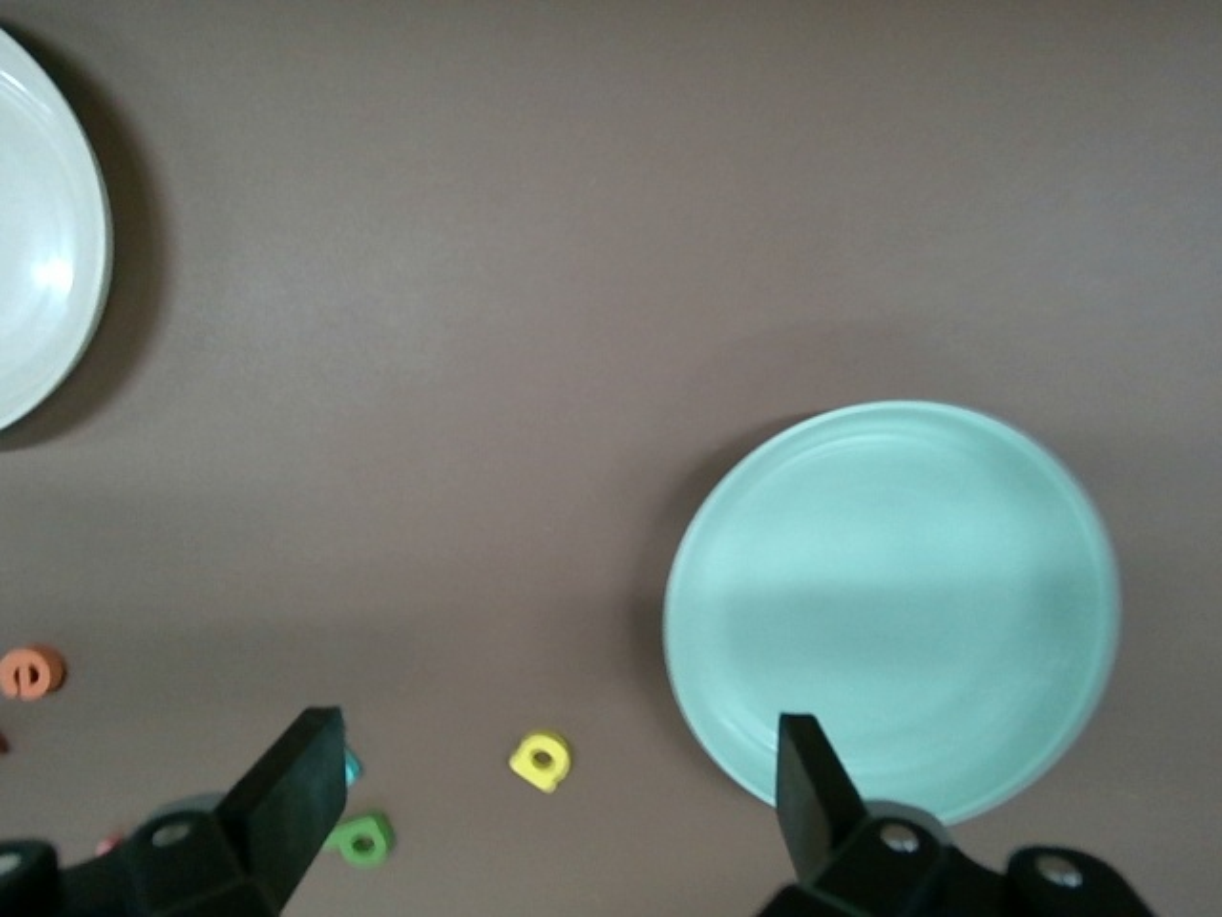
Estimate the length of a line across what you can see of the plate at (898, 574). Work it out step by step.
Real size ≈ 20.0 cm
Edges: (668, 581), (1116, 633)
Apparent size = √((1116 − 668)² + (633 − 581)²) = 451 px
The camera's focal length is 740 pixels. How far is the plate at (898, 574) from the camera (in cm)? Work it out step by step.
Depth = focal length × real size / apparent size = 740 × 20.0 / 451 = 32.8 cm
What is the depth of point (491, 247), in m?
0.34
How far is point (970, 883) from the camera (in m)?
0.10
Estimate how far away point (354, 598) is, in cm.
35.8
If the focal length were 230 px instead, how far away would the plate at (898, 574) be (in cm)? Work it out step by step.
Depth = focal length × real size / apparent size = 230 × 20.0 / 451 = 10.2 cm
